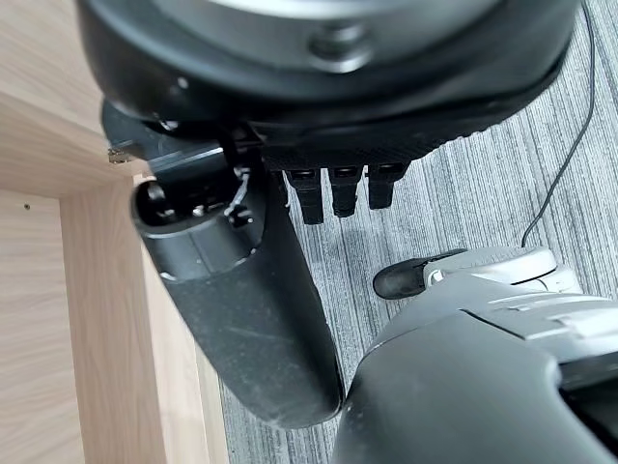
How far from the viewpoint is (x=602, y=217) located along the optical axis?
50.0 cm

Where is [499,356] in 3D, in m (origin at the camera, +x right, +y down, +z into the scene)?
(0.063, 0.038, 0.096)

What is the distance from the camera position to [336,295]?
61.4 cm

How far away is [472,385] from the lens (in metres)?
0.090

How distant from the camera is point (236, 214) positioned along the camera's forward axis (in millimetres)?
61

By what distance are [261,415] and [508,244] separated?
585 millimetres

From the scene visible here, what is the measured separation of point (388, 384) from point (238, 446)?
0.692 m

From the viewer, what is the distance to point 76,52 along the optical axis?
0.338 metres

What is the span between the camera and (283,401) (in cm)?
9.0

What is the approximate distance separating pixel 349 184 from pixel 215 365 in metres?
0.077

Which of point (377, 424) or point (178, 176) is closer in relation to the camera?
point (178, 176)

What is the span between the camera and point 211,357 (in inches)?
3.08

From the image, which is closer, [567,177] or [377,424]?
[377,424]

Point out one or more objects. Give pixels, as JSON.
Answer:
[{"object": "wooden panel", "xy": [58, 289]}]

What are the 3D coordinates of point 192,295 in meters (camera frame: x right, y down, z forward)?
(-0.027, 0.012, 0.067)

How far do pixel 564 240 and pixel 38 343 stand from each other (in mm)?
992

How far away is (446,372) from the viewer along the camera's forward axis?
0.333 ft

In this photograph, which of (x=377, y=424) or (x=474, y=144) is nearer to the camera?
(x=377, y=424)
